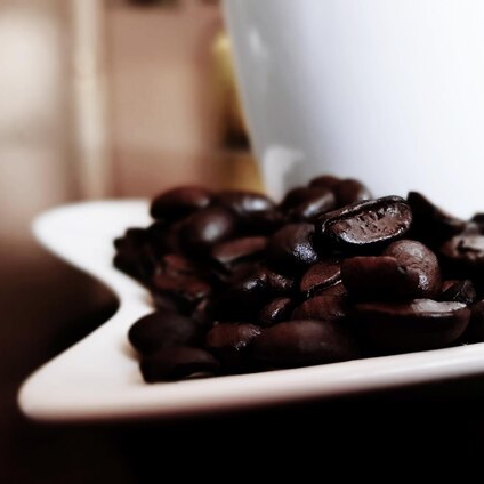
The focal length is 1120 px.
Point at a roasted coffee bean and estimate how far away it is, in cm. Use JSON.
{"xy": [410, 324], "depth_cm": 11.4}
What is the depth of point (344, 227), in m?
0.132
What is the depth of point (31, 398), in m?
0.102
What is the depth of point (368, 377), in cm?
10.1
